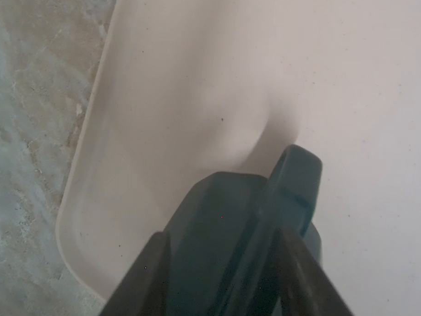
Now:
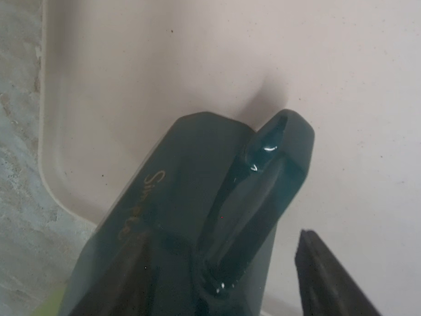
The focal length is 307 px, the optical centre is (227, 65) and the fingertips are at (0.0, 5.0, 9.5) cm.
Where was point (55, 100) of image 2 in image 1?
[88, 160]
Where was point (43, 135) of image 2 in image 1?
[68, 194]
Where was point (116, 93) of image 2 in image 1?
[152, 167]
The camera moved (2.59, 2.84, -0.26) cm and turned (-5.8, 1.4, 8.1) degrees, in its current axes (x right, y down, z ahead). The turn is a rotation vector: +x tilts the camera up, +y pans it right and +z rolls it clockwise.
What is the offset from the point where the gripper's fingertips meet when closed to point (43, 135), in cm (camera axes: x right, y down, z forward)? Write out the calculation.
Match in image 1: (68, 194)
Lens distortion: small, but non-square pixels can throw off triangulation
Depth ≈ 21.0 cm
Right of the camera ≈ -12.6 cm
Down from the camera ≈ 4.4 cm
Offset = (right, down, depth) - fingertips = (-12.6, 4.4, 21.0) - (0.0, 5.0, 9.5) = (-12.6, -0.6, 11.5) cm
Would closing now pinch that exact spot? no
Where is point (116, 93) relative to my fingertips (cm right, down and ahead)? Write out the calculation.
Match in image 1: (152, 167)
Lens distortion: small, but non-square pixels can throw off triangulation
Depth ≈ 19.3 cm
Right of the camera ≈ -7.0 cm
Down from the camera ≈ 1.6 cm
Offset = (right, down, depth) - fingertips = (-7.0, 1.6, 19.3) - (0.0, 5.0, 9.5) = (-7.0, -3.4, 9.8) cm
Would closing now pinch that exact spot? no
